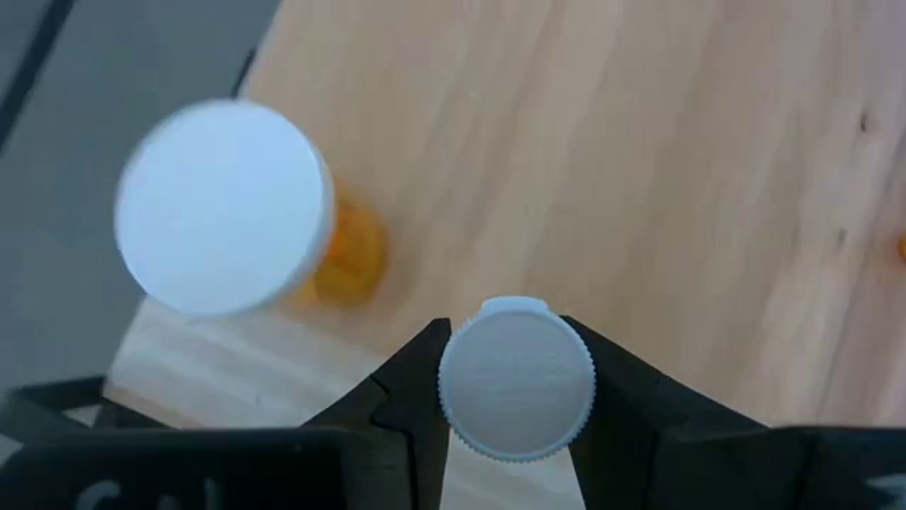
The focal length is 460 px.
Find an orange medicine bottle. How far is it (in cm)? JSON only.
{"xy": [515, 381], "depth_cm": 7.5}
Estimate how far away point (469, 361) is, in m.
0.076
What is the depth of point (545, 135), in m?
0.154
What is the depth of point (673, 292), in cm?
28.6
